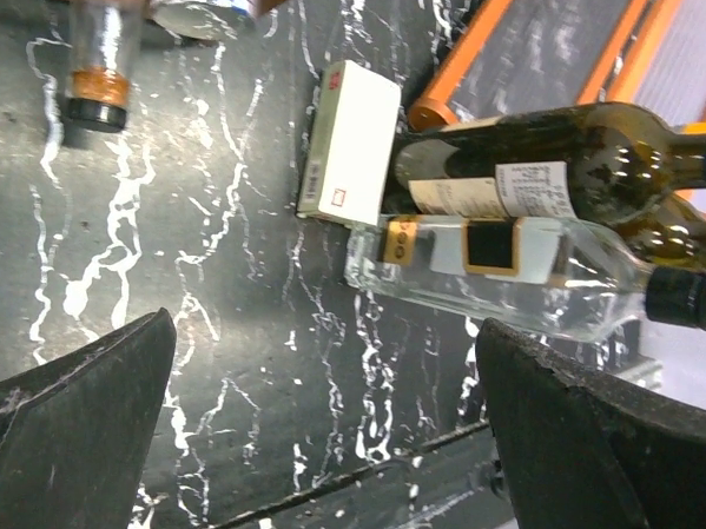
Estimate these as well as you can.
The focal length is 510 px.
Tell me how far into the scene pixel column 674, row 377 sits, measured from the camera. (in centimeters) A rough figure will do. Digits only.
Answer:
79
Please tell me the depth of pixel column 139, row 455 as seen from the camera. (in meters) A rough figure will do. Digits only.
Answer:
0.12
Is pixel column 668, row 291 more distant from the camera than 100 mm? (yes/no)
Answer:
yes
